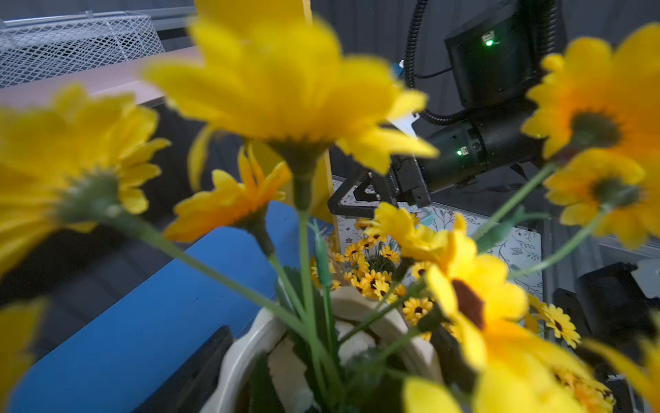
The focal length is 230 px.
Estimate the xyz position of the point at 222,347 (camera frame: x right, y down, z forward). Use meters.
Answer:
(-0.034, 0.042, 0.074)

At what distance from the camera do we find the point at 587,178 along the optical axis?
101mm

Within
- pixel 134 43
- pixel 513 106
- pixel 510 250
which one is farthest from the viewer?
pixel 510 250

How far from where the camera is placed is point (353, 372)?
6.9 cm

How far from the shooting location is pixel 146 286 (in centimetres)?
35.7

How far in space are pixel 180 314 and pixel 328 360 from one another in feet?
1.09

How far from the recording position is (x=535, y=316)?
10.54 inches

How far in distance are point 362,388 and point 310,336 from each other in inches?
0.80

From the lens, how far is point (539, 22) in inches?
6.57

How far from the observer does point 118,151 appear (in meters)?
0.08

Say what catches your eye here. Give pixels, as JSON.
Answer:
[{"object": "small white ribbed sunflower pot", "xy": [246, 351]}]

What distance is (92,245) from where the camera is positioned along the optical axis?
0.45 meters

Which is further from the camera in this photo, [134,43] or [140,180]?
[134,43]

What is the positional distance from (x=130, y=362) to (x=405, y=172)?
0.38 meters

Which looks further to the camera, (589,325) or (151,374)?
(589,325)

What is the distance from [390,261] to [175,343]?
30.9 centimetres

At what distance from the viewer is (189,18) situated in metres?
0.46

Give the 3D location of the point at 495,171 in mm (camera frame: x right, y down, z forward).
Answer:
(178, -35, 248)
